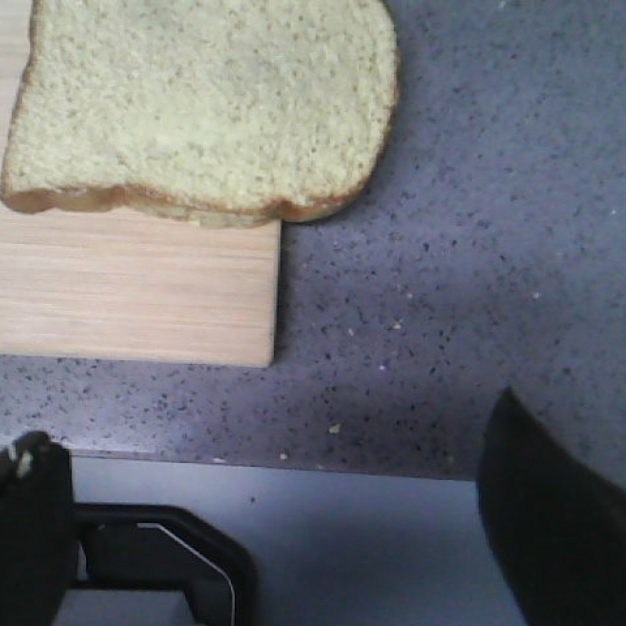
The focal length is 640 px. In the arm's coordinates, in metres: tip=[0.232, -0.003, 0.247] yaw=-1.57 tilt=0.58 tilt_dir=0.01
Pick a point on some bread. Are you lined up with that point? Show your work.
Bread: pixel (200, 106)
Where the gripper would land: (276, 459)
Gap right in the image ≈ -0.026 m
Gap up in the image ≈ 0.131 m
Image right, in the arm's axes = (cos(yaw), sin(yaw)) = (cos(-1.57), sin(-1.57)) = (0.001, -1.000)
Image up, in the arm's axes = (-sin(yaw), cos(yaw)) = (1.000, 0.001)
Move = gap right · image right + gap up · image up = -0.026 · (0.001, -1.000) + 0.131 · (1.000, 0.001) = (0.131, 0.026) m
Goal = tip + move = (0.232, -0.003) + (0.131, 0.026) = (0.363, 0.023) m
Distance to move = √(0.131² + 0.026²) = 0.134 m
Lined up (within 0.02 m)? 0.134 ≥ 0.02, so no
